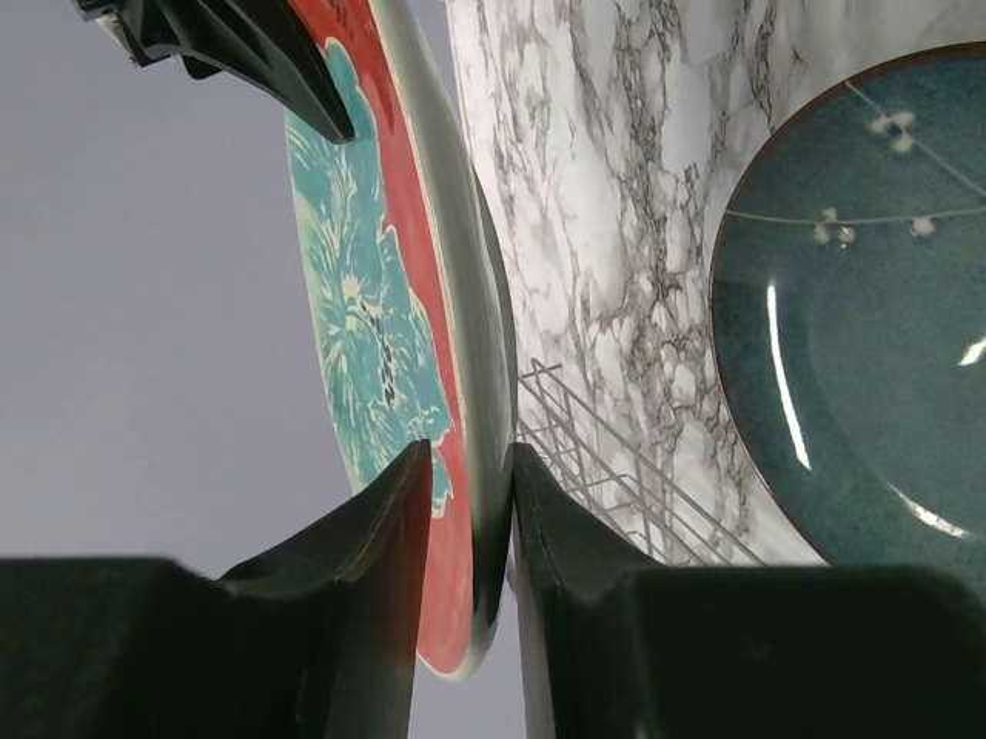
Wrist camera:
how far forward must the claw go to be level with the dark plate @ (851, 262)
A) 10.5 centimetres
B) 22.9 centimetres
A
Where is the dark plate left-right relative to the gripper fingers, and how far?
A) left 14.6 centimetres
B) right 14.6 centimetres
B
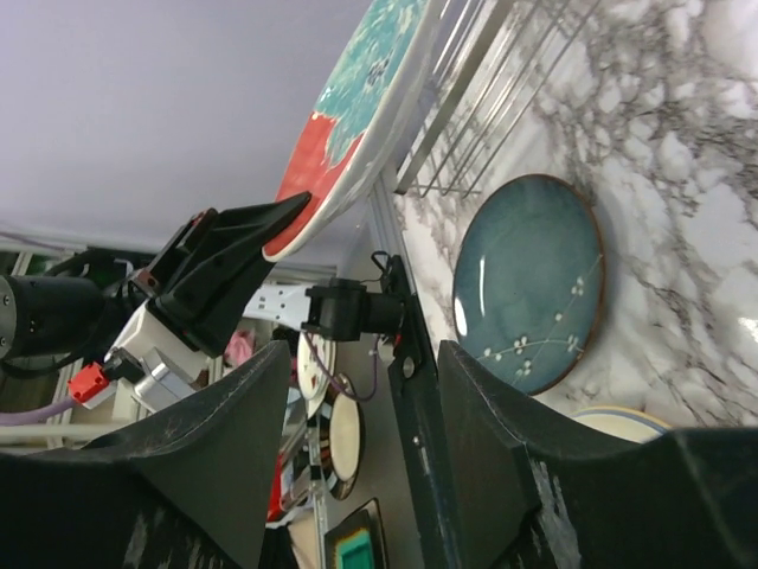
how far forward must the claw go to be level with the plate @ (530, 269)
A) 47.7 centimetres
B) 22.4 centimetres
B
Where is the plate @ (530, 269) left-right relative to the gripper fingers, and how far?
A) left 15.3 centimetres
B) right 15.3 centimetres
B
